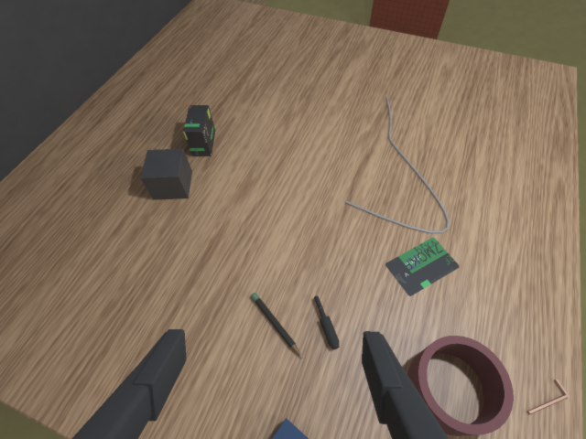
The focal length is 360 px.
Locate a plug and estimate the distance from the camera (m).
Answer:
[327,326], 0.434 m

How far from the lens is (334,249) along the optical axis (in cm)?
50.5

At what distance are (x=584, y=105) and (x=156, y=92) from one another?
208.1 cm

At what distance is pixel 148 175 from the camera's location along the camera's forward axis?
513mm

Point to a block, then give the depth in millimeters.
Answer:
(167, 174), 513 millimeters

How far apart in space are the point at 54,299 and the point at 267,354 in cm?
29.2

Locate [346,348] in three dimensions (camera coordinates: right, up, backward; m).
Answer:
(0.064, -0.156, -0.432)

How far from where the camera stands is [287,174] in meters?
0.579

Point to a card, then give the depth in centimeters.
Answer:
(421, 266), 48.7 centimeters

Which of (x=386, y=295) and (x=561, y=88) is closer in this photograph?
(x=386, y=295)

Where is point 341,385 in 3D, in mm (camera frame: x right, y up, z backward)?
(55, -190, -411)

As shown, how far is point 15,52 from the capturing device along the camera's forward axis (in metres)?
0.543

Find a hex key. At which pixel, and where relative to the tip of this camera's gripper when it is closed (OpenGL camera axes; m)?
(551, 401), offset (0.293, -0.141, -0.226)

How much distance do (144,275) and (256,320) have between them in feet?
0.554

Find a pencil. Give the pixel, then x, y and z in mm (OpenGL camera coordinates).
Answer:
(276, 323), at (-21, -128, -442)

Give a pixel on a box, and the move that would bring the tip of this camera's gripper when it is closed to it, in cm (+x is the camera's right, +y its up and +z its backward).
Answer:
(200, 131), offset (-13.4, 19.6, -38.7)

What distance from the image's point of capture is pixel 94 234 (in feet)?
1.723

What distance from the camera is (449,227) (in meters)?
0.520

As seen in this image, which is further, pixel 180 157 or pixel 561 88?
pixel 561 88

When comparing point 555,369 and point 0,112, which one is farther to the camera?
point 0,112

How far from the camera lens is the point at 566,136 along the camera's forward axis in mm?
611

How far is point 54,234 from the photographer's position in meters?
0.527

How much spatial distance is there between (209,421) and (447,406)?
26.3 cm
